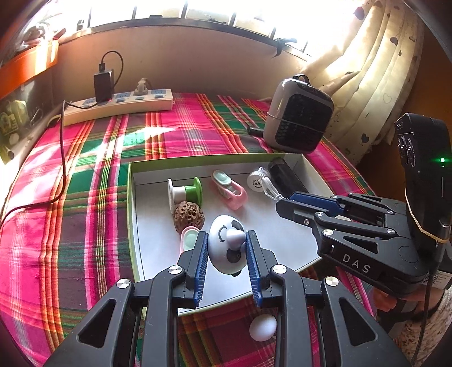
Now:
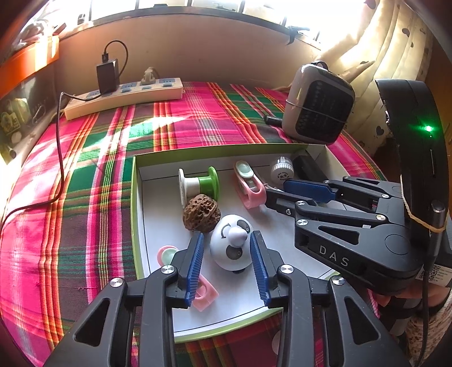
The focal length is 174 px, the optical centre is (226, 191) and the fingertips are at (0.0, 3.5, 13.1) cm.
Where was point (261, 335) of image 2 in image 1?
[241, 320]
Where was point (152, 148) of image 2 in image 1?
[144, 156]
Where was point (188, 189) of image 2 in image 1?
[176, 196]
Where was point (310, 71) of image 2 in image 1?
[290, 85]
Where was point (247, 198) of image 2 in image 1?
[232, 200]
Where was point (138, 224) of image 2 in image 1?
[133, 223]
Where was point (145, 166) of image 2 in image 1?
[138, 172]
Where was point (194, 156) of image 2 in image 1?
[182, 164]
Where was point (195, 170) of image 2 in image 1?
[183, 177]
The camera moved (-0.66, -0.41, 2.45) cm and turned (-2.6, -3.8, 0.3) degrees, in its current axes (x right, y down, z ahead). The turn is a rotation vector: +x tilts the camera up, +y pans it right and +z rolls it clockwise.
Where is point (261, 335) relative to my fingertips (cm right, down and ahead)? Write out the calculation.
Match in image 1: (241, 320)
Lens distortion: too large to triangulate
Depth: about 9.8 cm
Right of the camera: about 2.7 cm
Down from the camera: about 11.1 cm
Offset = (right, down, depth) - fingertips = (2.7, 11.1, 9.8) - (0.0, 3.5, 13.1) = (2.7, 7.6, -3.3) cm
Would closing now pinch that exact spot? no
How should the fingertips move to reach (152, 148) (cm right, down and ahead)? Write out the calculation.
Match in image 1: (144, 156)
Lens distortion: small
With the camera's turn undone = (144, 156) rotated by (2.6, 3.8, -0.3) degrees = (157, 149)
Shift in x = 157 - 152 = 5 px, too small to triangulate
Depth: about 19.6 cm
Right of the camera: about -9.1 cm
Down from the camera: about -5.4 cm
Offset = (right, down, depth) - fingertips = (-9.1, -5.4, 19.6) - (0.0, 3.5, 13.1) = (-9.1, -8.9, 6.5) cm
Would closing now pinch that exact spot? no
